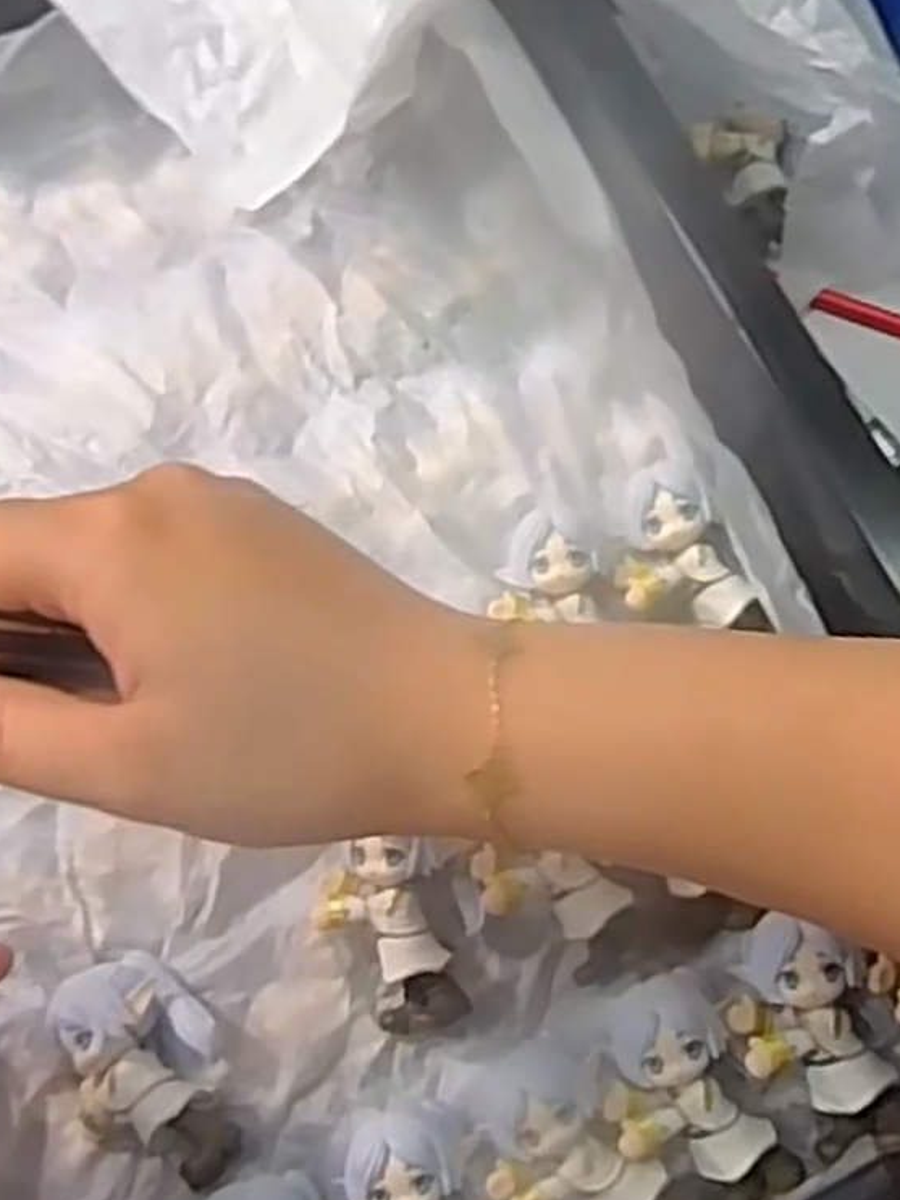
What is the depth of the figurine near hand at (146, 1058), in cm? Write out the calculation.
Endpoints: (117, 956), (196, 1192)
Actual span ~ 6.4 cm
Span in the image = sqrt((196 - 117)**2 + (1192 - 956)**2) = 249 px
Focal length ~ 1270 px
Distance from the camera = focal length * actual span / span in the image = 1270 * 6.4 / 249 = 32.6 cm
